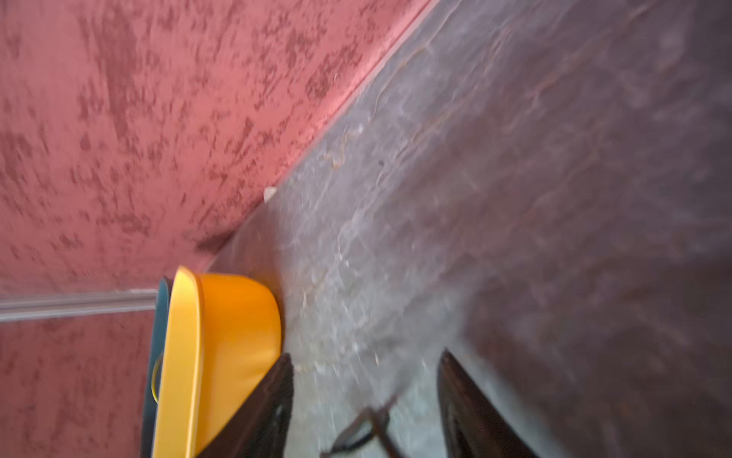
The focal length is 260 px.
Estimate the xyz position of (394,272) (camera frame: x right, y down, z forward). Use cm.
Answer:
(1.7, 2.5, 13.8)

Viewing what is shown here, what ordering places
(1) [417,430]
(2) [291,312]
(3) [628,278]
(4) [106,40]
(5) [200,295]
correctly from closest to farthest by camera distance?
(3) [628,278] < (1) [417,430] < (4) [106,40] < (5) [200,295] < (2) [291,312]

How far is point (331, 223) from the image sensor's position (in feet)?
0.607

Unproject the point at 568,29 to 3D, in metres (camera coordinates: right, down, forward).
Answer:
(0.072, -0.062, 0.089)

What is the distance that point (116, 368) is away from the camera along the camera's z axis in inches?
22.91

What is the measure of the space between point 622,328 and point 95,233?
48.8 cm

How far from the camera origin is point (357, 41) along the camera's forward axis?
171 millimetres

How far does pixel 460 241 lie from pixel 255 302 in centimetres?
17.5

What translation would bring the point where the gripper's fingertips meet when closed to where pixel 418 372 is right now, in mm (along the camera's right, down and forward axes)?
(28, 15, 26)

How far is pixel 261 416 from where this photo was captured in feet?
0.218

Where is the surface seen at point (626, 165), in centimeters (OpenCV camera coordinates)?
(7.8, -1.6, 7.5)

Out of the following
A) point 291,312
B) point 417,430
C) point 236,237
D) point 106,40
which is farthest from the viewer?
point 236,237

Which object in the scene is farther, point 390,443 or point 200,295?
point 200,295

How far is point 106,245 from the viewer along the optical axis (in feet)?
1.211

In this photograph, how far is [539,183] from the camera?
9.1 centimetres

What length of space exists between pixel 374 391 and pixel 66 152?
0.286 m

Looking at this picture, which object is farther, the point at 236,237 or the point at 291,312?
the point at 236,237

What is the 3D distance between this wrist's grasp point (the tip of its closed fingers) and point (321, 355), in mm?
96

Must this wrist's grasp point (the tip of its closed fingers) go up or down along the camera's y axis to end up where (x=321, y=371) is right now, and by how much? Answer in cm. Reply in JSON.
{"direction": "down", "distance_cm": 4.6}

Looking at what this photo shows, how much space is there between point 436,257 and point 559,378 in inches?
2.22

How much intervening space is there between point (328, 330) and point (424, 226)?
0.100 meters

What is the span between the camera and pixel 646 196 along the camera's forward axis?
72 mm

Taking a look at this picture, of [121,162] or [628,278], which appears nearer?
[628,278]

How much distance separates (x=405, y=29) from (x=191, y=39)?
4.90 inches

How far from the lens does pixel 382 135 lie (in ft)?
0.507

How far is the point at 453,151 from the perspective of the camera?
0.386ft

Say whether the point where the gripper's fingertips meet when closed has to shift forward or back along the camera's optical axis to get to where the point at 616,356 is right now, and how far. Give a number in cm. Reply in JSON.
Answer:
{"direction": "back", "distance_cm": 2.1}
